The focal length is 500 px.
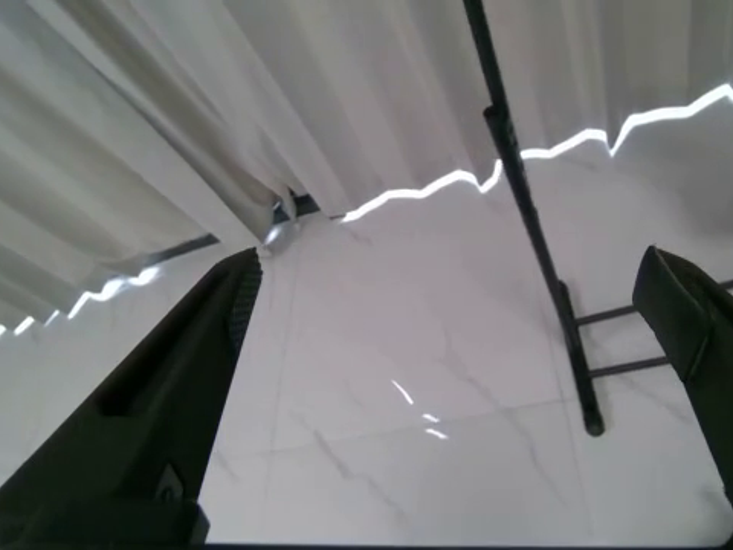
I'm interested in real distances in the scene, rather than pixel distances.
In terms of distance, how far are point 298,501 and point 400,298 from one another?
62.6 cm

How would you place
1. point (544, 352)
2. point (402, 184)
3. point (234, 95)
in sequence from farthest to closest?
point (402, 184)
point (234, 95)
point (544, 352)

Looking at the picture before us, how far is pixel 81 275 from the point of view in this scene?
6.926 feet

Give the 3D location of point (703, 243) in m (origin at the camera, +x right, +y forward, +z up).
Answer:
(0.860, 1.191, 0.080)

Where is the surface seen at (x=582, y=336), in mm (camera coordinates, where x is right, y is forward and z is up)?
(543, 1201, -155)

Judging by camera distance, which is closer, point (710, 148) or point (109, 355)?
point (710, 148)

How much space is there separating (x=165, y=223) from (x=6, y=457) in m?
1.022

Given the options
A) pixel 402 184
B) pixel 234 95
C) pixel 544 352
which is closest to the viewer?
pixel 544 352

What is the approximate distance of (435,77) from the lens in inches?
54.55

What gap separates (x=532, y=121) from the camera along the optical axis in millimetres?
1521

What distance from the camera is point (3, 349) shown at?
2310 millimetres

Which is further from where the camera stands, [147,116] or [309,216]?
[309,216]

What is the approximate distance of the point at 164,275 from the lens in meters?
2.088

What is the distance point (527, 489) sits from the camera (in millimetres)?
1064

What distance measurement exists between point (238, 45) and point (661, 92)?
4.032 feet

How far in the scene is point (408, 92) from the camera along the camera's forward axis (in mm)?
1449

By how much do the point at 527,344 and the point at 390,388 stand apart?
389 mm

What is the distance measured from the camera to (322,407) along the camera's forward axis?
142.1cm

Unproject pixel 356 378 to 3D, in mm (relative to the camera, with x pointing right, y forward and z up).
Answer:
(-24, 1428, -295)

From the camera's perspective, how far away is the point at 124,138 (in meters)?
1.490

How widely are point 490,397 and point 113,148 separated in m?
1.281

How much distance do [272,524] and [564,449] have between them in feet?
2.481

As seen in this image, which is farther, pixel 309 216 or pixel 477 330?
pixel 309 216
